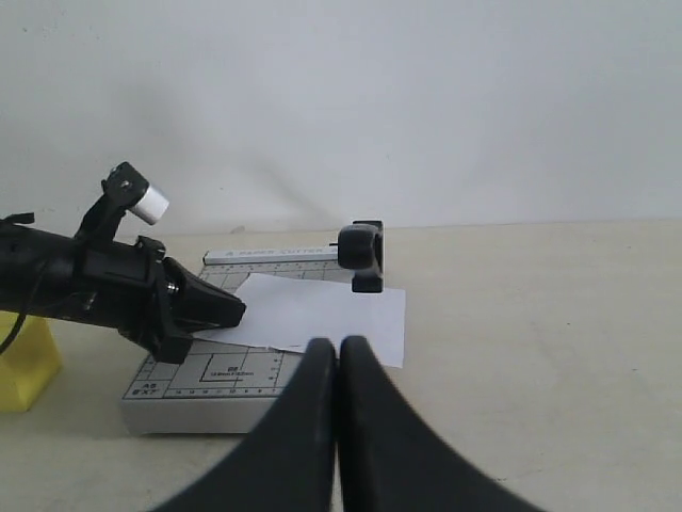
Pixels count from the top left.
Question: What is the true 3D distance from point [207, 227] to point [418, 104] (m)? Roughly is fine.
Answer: 0.34 metres.

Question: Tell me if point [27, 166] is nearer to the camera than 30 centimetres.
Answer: No.

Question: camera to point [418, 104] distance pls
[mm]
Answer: 638 millimetres.

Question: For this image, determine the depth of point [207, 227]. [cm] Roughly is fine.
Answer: 75 centimetres.

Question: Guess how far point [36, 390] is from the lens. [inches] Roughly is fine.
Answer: 18 inches.

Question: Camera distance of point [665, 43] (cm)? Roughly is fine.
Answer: 58 centimetres.

